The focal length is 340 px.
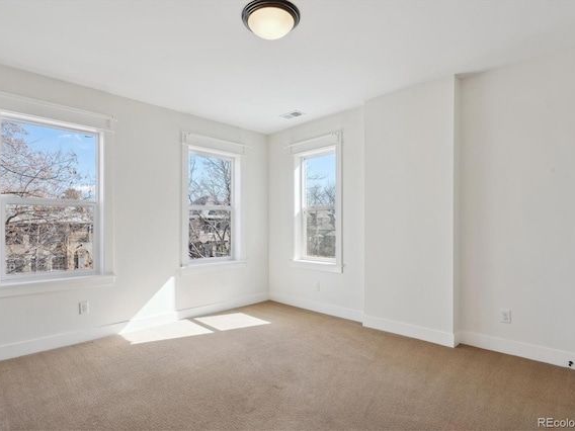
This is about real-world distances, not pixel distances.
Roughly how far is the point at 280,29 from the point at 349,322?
3.36 meters

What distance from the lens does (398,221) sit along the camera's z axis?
3.84m

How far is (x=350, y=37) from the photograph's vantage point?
2720 millimetres

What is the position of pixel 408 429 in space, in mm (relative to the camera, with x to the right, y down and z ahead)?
(726, 1287, 2065)

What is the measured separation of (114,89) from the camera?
3660 mm

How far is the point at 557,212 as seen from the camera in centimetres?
299

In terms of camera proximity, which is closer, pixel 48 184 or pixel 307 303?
pixel 48 184

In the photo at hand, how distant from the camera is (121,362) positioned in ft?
9.87

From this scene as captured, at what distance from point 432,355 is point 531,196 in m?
1.70

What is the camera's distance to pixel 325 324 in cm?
420

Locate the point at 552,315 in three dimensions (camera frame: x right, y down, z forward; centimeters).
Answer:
(229, 86, 301)

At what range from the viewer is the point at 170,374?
109 inches

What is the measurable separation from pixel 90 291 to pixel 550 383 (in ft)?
13.9

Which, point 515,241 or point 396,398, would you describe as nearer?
point 396,398

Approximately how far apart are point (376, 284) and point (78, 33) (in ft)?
12.3

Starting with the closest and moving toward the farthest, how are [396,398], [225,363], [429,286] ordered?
1. [396,398]
2. [225,363]
3. [429,286]

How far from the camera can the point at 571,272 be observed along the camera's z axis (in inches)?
115

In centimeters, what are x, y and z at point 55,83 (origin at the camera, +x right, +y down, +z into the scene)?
(-235, -133, 338)

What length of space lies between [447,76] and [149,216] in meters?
3.62

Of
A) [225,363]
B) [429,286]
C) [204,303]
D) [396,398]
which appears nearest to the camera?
[396,398]

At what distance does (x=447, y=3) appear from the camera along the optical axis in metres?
2.32

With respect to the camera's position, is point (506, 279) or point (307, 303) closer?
point (506, 279)

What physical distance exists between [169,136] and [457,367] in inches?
156
